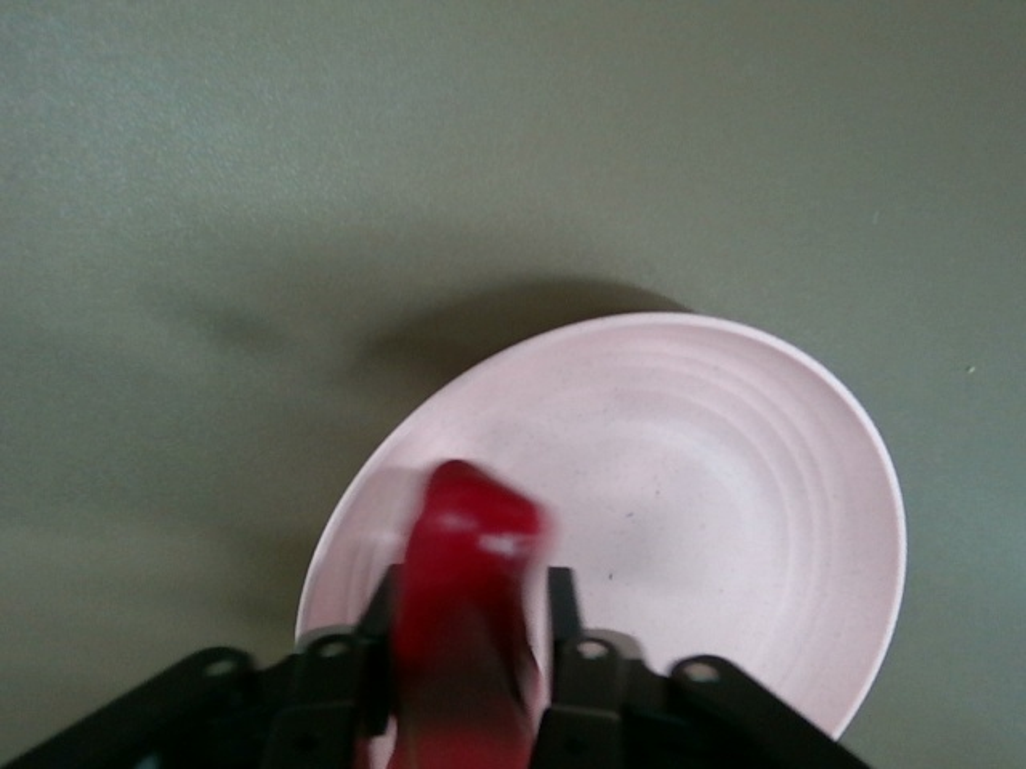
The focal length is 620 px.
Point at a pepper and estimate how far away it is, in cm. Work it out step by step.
Position in the image: (462, 617)
Edge pixels: (394, 613), (525, 618)
Size in pixels = sqrt((525 - 394)**2 + (618 - 613)**2) = 131 px
Physical size ~ 2.9 cm
Depth = focal length * physical size / size in pixels = 620 * 2.9 / 131 = 13.7 cm
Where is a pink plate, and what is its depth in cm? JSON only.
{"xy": [722, 497], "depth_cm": 20.9}
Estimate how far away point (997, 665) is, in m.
0.28
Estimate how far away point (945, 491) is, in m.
0.24
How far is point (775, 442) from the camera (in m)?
0.20
